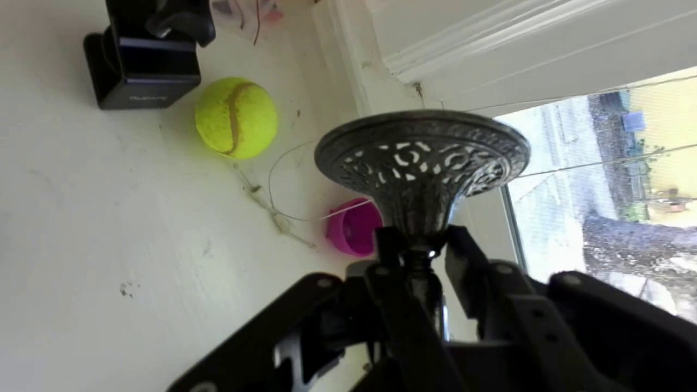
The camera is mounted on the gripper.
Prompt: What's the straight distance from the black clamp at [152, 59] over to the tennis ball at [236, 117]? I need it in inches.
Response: 2.8 in

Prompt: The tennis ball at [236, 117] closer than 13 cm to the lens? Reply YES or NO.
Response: NO

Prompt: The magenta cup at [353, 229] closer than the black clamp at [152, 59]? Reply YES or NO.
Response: NO

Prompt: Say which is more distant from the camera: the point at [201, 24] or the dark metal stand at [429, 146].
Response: the point at [201, 24]

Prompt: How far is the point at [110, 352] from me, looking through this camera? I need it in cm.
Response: 27.6 cm

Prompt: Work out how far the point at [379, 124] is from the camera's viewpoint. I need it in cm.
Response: 14.5 cm

